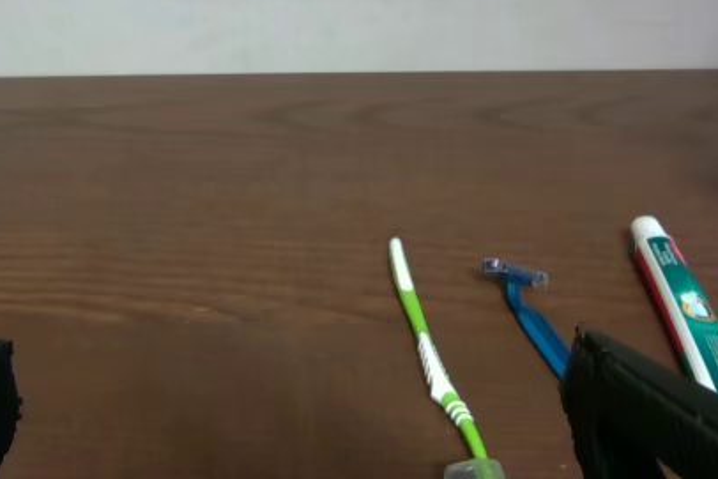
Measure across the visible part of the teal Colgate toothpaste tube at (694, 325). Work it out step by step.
True span ≈ 2.6 cm
Opposite edges: (672, 339), (715, 314)
Span in the image = √((715 - 672)² + (339 - 314)²) = 50 px
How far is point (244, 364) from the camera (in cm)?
29.6
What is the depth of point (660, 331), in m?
0.306
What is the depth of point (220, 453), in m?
0.255
